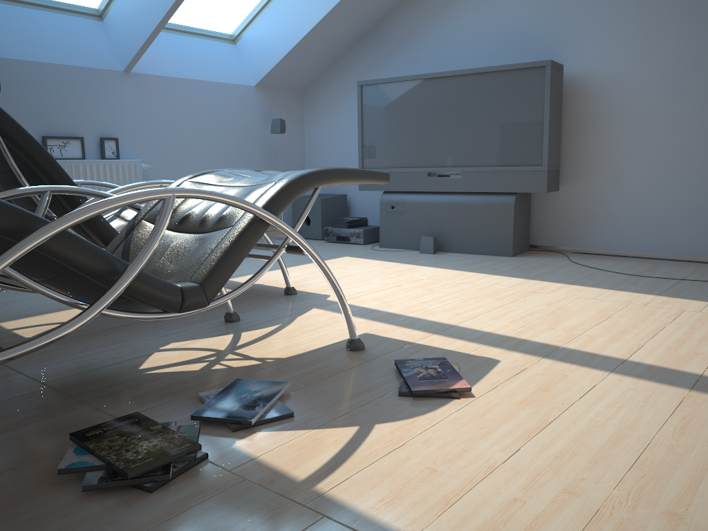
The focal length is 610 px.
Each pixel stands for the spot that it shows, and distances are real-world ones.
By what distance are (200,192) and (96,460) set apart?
772 millimetres

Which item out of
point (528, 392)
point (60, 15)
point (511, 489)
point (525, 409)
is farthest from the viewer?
point (60, 15)

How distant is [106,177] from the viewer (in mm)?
4781

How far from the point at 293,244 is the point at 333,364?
3564 millimetres

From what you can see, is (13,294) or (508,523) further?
(13,294)

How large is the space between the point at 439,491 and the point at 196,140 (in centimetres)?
476

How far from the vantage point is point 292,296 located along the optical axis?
3435mm

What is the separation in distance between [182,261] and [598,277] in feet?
9.02

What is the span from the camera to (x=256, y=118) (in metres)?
6.05

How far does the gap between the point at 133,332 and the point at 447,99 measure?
3.21 metres

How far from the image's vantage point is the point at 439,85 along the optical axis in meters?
4.93

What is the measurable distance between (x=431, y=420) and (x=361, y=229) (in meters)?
3.95

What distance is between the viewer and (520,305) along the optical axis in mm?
3136

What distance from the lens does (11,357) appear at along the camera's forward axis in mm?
1426

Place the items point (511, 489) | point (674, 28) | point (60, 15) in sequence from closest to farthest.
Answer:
point (511, 489), point (674, 28), point (60, 15)

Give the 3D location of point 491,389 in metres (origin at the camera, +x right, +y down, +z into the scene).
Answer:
(0.44, 0.40, 1.98)

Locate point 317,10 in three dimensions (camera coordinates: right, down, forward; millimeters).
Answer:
(-317, -2226, 5356)

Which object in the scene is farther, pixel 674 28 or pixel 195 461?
pixel 674 28

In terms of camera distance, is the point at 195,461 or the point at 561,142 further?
the point at 561,142

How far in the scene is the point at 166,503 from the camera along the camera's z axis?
1.34 metres

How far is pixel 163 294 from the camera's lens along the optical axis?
177 cm

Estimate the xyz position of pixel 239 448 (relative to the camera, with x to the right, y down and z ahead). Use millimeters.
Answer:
(-298, 476, 1595)

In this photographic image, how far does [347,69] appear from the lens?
6.10m
